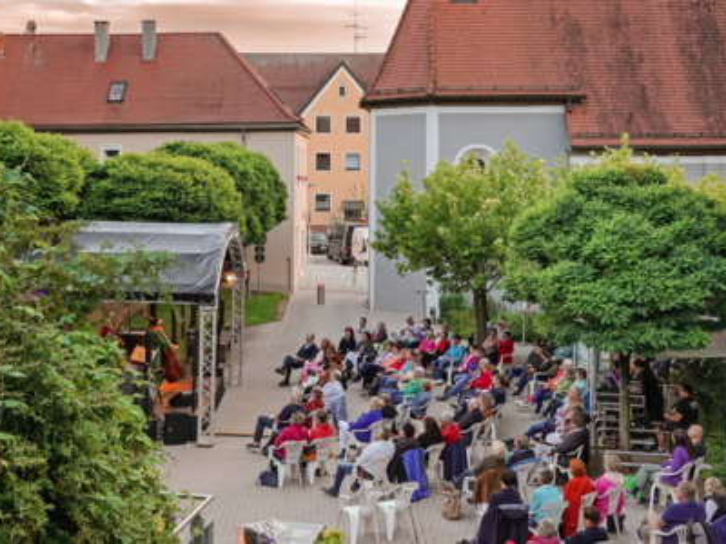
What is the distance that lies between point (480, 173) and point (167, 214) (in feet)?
29.3

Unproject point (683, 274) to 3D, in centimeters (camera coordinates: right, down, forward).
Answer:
(449, 4, 1569)

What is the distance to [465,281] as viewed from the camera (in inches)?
1148

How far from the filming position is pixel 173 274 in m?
18.9

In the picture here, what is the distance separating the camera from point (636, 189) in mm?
16350

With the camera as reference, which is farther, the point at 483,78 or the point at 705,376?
the point at 483,78

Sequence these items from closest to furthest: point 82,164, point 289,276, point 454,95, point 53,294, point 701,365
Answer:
point 53,294, point 701,365, point 82,164, point 454,95, point 289,276

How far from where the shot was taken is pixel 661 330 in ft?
50.6

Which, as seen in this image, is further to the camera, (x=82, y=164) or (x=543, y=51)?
(x=543, y=51)

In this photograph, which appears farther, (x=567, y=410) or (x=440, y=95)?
(x=440, y=95)

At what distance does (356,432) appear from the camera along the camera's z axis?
1751 cm

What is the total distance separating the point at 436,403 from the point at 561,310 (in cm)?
844

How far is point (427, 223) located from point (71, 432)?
22.3 metres

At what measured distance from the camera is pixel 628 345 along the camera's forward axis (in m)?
15.5

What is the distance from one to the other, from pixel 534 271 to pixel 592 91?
23.8m

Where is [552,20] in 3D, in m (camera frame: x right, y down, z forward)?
(6.88, -9.13, 40.41)

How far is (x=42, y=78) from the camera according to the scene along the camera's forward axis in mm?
49785

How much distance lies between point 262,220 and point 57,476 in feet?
108

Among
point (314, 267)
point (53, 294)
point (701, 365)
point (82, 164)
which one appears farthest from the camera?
point (314, 267)

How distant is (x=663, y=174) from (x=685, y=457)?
4720 millimetres

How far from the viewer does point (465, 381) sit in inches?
884

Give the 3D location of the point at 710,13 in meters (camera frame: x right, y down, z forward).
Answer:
(12.61, -9.39, 40.65)

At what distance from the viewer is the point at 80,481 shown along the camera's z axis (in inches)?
256
